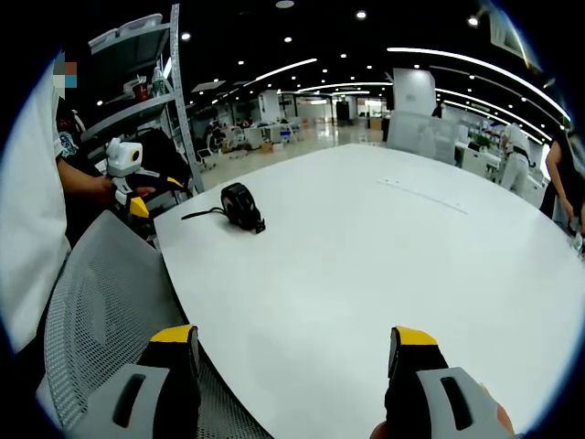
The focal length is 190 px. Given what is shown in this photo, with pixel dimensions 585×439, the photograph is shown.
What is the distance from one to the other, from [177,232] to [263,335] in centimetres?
36.6

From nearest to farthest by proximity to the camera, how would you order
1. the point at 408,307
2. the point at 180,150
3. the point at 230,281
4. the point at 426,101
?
the point at 408,307 → the point at 230,281 → the point at 180,150 → the point at 426,101

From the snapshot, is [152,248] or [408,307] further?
[152,248]

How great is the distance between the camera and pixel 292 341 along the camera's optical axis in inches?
7.08

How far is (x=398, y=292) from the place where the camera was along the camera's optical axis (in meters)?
0.209

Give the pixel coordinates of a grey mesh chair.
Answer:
(96, 303)

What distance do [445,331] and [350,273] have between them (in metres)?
0.150

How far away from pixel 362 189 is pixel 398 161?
313mm

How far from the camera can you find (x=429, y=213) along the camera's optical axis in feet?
1.088

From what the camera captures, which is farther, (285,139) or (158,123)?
(285,139)

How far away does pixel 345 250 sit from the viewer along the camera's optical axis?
0.283 meters

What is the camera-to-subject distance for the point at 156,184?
31.8 cm

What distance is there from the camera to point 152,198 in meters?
0.938

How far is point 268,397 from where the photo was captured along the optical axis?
0.427 feet

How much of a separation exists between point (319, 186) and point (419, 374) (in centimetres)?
46.5

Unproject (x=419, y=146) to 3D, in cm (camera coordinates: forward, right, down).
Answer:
(88.1, 71.8, -49.4)

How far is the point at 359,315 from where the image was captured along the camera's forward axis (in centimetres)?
19.4

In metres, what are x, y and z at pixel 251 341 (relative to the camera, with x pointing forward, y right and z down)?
(0.182, -0.047, 0.119)
